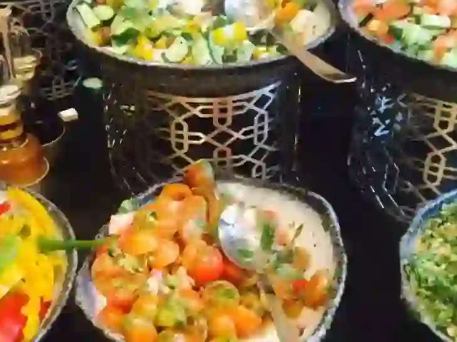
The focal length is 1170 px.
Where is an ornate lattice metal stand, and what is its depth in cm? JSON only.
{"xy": [198, 132], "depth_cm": 141.8}
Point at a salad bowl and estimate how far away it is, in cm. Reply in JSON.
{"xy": [200, 73], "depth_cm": 133.6}
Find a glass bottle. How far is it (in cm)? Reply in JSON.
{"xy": [7, 129], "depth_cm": 148.9}
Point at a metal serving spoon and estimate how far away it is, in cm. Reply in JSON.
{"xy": [265, 21], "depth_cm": 144.9}
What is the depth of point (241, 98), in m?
1.377
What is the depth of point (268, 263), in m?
1.256
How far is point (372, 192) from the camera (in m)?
1.524
